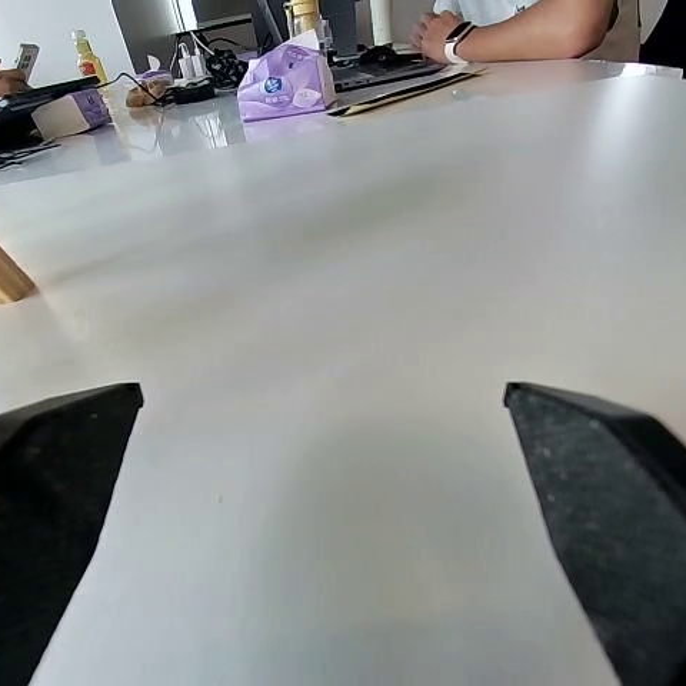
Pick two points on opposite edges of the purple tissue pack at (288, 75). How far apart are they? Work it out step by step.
Actual size ≈ 11.5 cm
Edge pixels: (242, 83), (328, 69)
Apparent size = √((328 - 242)² + (83 - 69)²) = 87 px
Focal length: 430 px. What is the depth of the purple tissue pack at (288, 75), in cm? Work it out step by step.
Depth = focal length · actual size / apparent size = 430 · 11.5 / 87 = 56.8 cm
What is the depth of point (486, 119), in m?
0.38
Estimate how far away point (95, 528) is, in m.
0.08
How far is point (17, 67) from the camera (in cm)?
86.4
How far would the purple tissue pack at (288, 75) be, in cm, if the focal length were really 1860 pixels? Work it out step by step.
Depth = focal length · actual size / apparent size = 1860 · 11.5 / 87 = 245.9 cm
